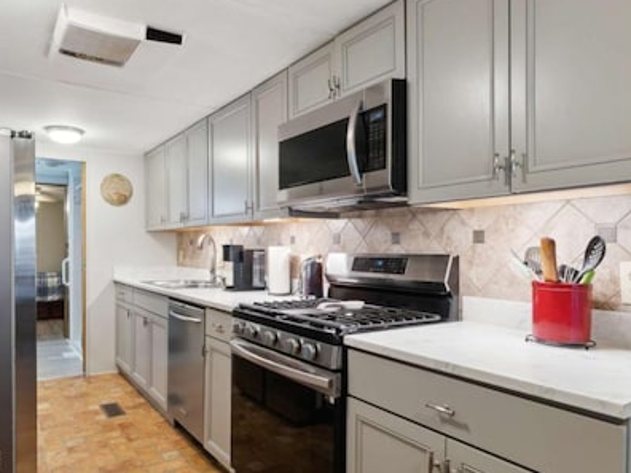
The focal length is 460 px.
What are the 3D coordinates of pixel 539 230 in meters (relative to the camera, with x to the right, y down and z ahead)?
(0.77, -0.02, 1.72)

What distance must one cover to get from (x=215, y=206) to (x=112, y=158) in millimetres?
1901

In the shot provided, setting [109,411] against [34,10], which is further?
[109,411]

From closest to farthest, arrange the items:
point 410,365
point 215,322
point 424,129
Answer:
point 410,365
point 424,129
point 215,322

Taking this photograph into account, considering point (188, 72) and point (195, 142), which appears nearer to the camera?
point (188, 72)

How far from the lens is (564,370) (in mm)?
1185

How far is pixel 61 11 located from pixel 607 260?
2.18 m

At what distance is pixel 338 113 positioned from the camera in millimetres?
1978

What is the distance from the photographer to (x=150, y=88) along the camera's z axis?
2.72 metres

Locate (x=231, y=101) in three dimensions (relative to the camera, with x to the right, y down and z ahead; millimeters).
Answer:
(-550, -866, 2961)

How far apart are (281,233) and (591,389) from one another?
2308 mm

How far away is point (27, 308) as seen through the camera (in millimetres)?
2206

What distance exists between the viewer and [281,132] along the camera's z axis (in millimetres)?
2335

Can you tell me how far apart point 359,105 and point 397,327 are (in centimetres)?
86

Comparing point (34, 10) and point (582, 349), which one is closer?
point (582, 349)

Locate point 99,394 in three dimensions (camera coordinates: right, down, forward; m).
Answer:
(-1.78, 1.30, 3.58)

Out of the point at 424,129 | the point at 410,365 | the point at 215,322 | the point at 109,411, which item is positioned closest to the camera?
the point at 410,365

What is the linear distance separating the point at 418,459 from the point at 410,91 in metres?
1.25

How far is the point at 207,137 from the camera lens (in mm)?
3278

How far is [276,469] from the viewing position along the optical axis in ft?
5.94

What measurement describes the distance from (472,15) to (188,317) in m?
1.98

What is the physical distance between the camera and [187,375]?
2.65 meters

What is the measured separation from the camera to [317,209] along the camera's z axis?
2414mm
